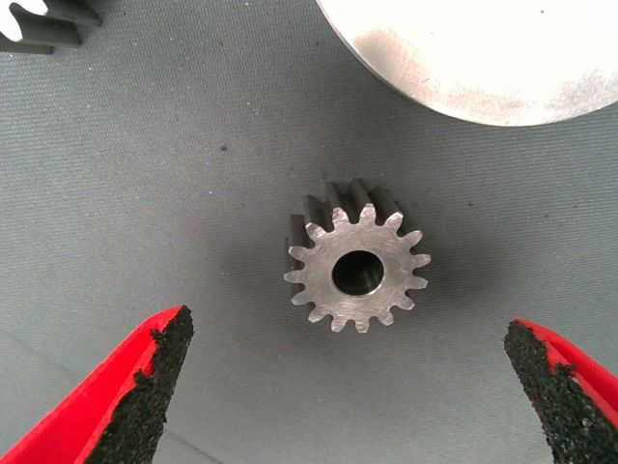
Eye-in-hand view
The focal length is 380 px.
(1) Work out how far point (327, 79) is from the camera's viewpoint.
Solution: Roughly 10.7 centimetres from the viewpoint.
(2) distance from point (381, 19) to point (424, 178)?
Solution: 4.9 centimetres or so.
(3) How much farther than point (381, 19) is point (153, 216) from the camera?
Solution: 2.5 centimetres behind.
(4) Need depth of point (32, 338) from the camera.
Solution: Depth: 13.5 centimetres.
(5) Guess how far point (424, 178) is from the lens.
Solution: I'd estimate 12.1 centimetres.
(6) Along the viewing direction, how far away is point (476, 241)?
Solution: It's roughly 13.2 centimetres from the lens.
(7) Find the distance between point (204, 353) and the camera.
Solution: It's roughly 14.3 centimetres from the lens.
